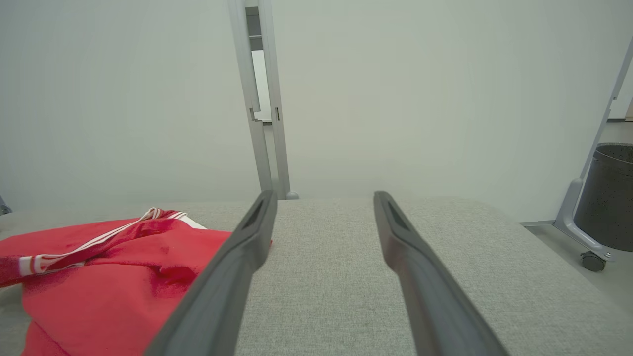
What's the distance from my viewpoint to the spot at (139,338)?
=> 7.3in
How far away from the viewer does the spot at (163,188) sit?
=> 31.0in
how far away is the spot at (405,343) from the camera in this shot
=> 8.3in
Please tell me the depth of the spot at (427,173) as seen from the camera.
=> 29.8in
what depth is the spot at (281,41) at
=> 24.0in
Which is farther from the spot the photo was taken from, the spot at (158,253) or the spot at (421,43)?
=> The spot at (421,43)
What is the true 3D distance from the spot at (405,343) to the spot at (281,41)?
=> 25.7in
